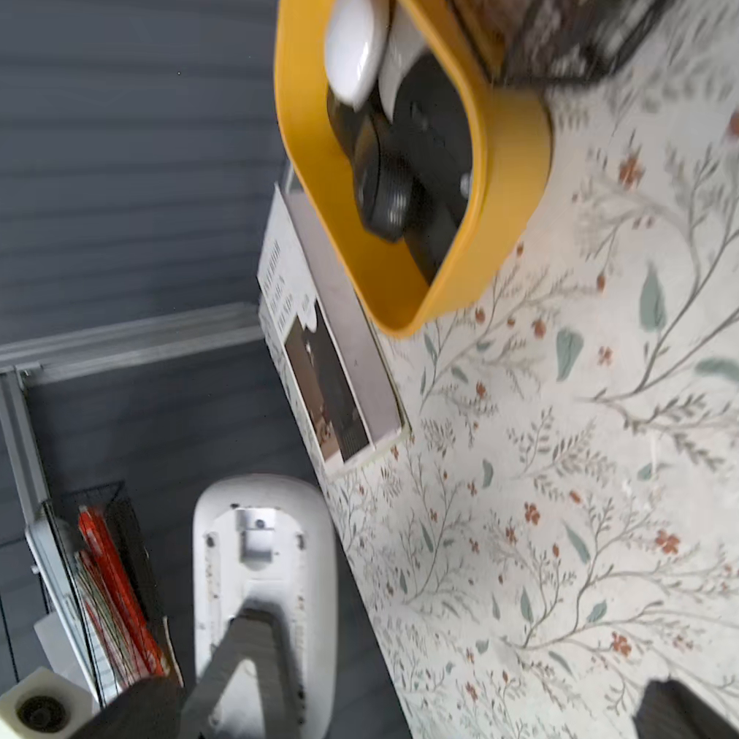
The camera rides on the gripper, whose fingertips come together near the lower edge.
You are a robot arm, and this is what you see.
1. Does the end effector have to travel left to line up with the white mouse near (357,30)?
Yes
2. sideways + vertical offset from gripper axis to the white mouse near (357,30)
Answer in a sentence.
The in-plane displacement from the gripper axis to the white mouse near (357,30) amounts to 3.5 centimetres left and 15.4 centimetres up.
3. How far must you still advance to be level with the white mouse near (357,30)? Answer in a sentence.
Along the gripper's pointing direction, the white mouse near (357,30) lies ahead of the fingertips by 30.1 centimetres.
